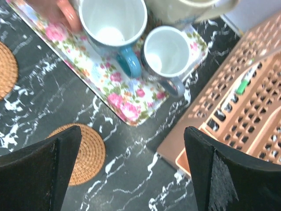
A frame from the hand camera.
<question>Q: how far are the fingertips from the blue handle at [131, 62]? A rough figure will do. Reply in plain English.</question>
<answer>12 centimeters from the fingertips.</answer>
